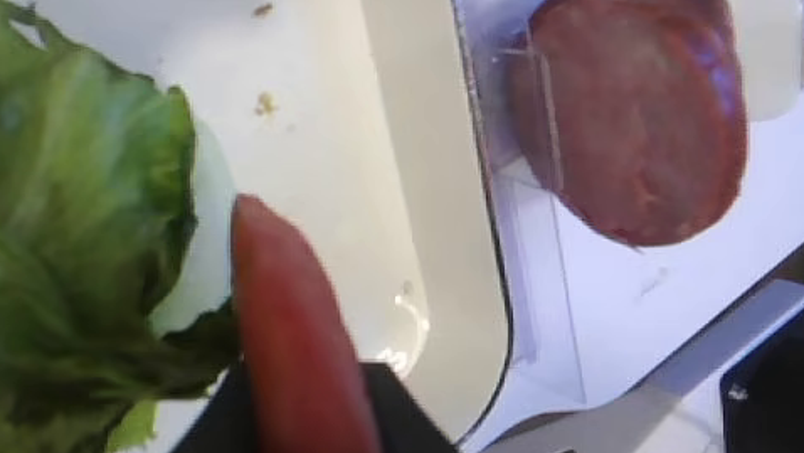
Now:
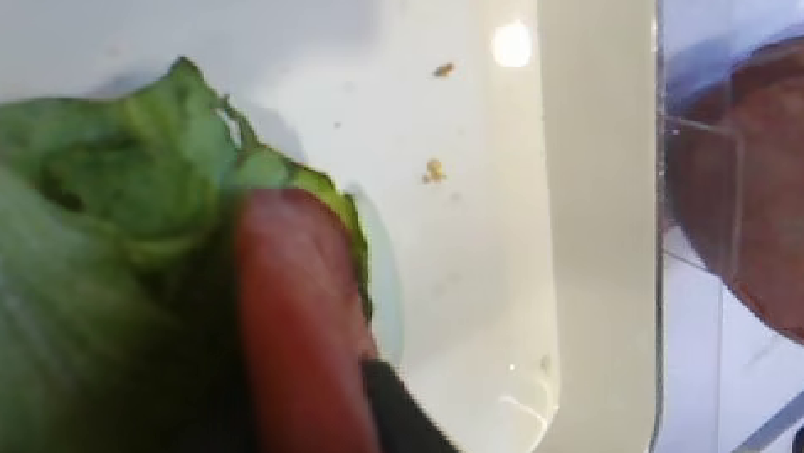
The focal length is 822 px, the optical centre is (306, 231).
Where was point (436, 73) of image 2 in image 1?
[255, 12]
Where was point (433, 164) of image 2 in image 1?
[264, 97]
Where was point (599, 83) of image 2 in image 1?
[408, 16]
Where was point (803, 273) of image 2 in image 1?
[611, 175]
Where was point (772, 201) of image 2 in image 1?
[577, 112]
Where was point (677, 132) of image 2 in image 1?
[495, 60]
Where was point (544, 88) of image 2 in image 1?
[367, 27]
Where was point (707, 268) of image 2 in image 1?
[541, 186]
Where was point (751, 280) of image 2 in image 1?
[575, 190]
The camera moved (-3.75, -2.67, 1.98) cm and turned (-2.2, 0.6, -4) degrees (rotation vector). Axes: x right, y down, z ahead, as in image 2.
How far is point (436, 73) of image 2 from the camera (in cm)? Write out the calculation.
Match in image 1: (255, 12)
Lens distortion: small
With the camera's turn undone = (255, 12) rotated by (2.2, -0.6, 4) degrees = (262, -26)
Shift in x = 262 - 436 = -174 px
Pixels from centre = 262 - 306 = -44 px
Depth = (focal length * move right - pixels from centre * move ahead) / shift = (822 * (-3.75) - (-44) * 1.98) / (-174) = (-3082.5 - (-87.12)) / (-174) = -2995.38 / (-174) = 17.2 cm
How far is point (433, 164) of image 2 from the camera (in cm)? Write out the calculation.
Match in image 1: (264, 97)
Lens distortion: small
With the camera's turn undone = (264, 97) rotated by (2.2, -0.6, 4) degrees = (266, 61)
Shift in x = 266 - 433 = -167 px
Pixels from centre = 266 - 306 = -40 px
Depth = (focal length * move right - pixels from centre * move ahead) / shift = (822 * (-3.75) - (-40) * 1.98) / (-167) = (-3082.5 - (-79.2)) / (-167) = -3003.3 / (-167) = 18.0 cm
